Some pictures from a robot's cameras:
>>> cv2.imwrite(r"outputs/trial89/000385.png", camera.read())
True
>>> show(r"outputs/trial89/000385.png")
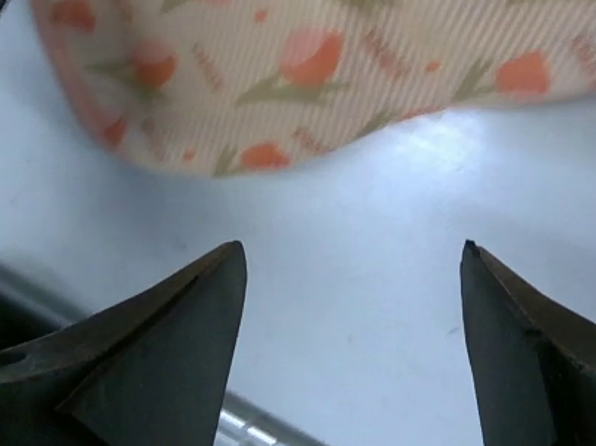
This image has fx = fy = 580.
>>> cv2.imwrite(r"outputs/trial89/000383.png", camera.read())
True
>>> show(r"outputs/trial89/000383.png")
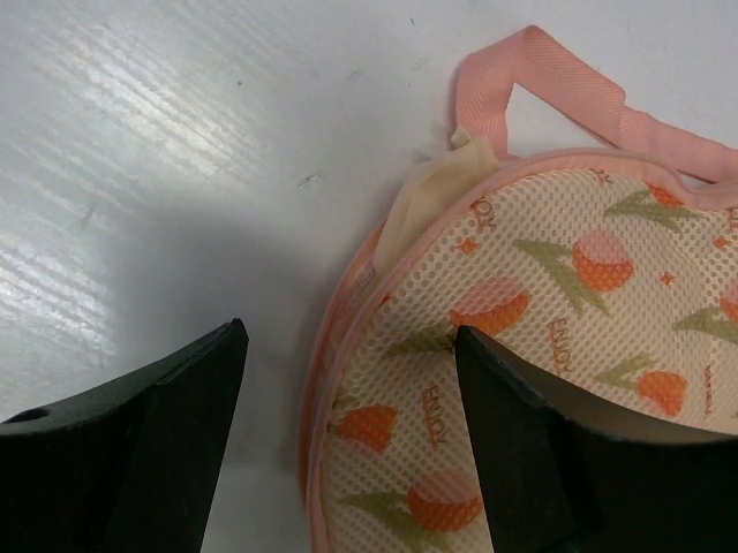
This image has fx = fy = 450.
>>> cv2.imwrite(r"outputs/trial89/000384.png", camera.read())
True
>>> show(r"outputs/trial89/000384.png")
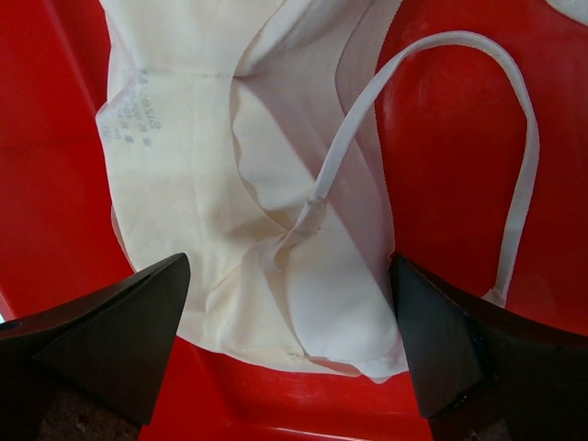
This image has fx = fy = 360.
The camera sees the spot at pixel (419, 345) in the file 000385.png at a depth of 29cm.
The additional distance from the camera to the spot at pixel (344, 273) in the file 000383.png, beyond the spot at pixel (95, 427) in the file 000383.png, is 10cm.
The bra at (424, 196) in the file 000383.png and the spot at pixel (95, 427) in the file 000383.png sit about 12cm from each other.
